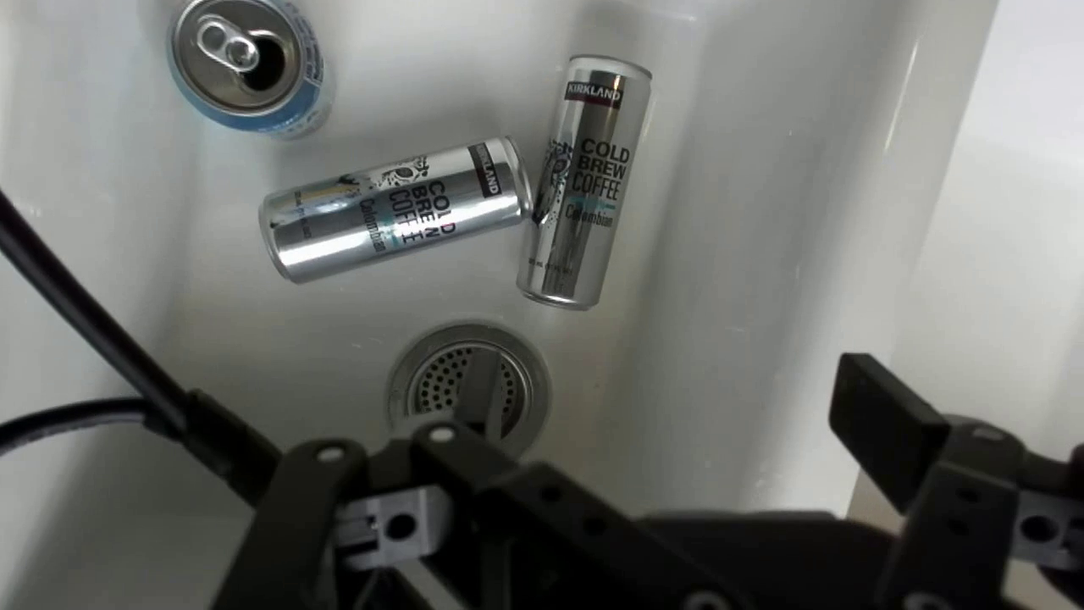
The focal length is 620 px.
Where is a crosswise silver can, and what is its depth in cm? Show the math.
Pixel: (607, 83)
Opposite edges: (553, 304), (614, 58)
Span in the image = sqrt((614 - 553)**2 + (304 - 58)**2) = 253 px
True span ~ 15.9 cm
Distance from the camera = focal length * true span / span in the image = 620 * 15.9 / 253 = 39.0 cm
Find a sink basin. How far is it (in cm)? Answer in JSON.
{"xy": [810, 87], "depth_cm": 32.2}
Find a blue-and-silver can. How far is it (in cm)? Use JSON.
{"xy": [246, 58], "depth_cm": 28.6}
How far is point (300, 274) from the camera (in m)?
0.376
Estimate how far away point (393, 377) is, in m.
0.432
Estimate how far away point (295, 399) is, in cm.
42.6
